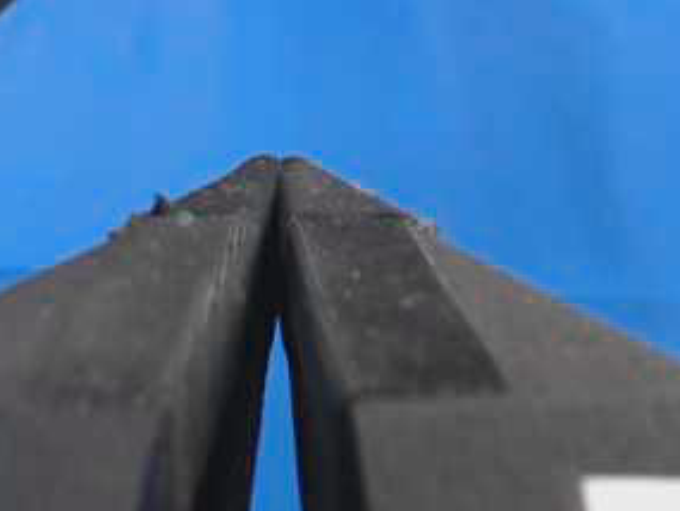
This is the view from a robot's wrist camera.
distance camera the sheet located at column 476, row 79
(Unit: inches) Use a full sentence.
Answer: Along the camera's viewing axis, the sheet located at column 476, row 79 is 23.4 inches out.
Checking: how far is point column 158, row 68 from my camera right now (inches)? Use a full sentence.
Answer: Seen from the camera, point column 158, row 68 lies at a depth of 22.9 inches.
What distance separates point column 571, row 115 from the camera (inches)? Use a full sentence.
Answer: Point column 571, row 115 sits 22.8 inches from the camera.
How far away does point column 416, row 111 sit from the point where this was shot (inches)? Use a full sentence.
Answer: The distance from the camera to point column 416, row 111 comes out to 22.6 inches.
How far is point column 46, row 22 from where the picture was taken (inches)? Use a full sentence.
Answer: From the look of it, point column 46, row 22 is 23.7 inches from the camera.
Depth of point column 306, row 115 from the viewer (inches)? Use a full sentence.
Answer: From the lens, point column 306, row 115 is about 22.3 inches away.
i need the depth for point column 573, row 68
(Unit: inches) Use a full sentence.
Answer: Looking through the camera, point column 573, row 68 is about 23.9 inches away.
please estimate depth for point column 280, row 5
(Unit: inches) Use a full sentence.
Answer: The z-distance from the camera to point column 280, row 5 is 24.6 inches.
